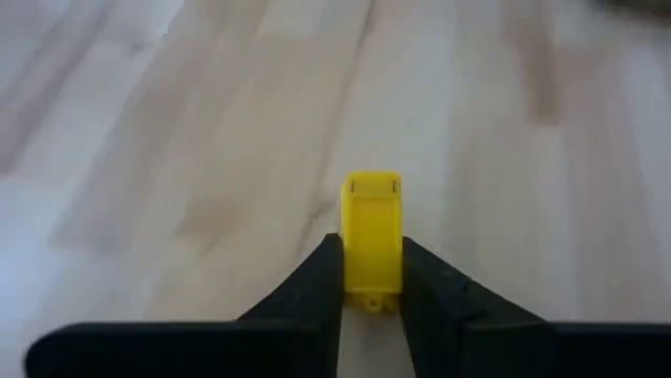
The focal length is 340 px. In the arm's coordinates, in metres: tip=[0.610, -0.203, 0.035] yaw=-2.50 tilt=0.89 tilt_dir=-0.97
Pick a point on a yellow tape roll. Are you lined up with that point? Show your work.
Yellow tape roll: pixel (372, 244)
Where the gripper would land, going straight down: (369, 251)
Error right in the image ≈ -0.001 m
Error up in the image ≈ -0.003 m
Image right, in the arm's axes = (cos(yaw), sin(yaw)) = (cos(-2.50), sin(-2.50)) = (-0.801, -0.598)
Image up, in the arm's axes = (-sin(yaw), cos(yaw)) = (0.598, -0.801)
Move = error right · image right + error up · image up = -0.001 · (-0.801, -0.598) + (-0.003) · (0.598, -0.801) = (-0.001, 0.003) m
Target = tip + move = (0.610, -0.203) + (-0.001, 0.003) = (0.609, -0.200) m
Length of the move = √((-0.001)² + 0.003²) = 0.003 m
Lined up (within 0.02 m)? 0.003 < 0.02, so yes
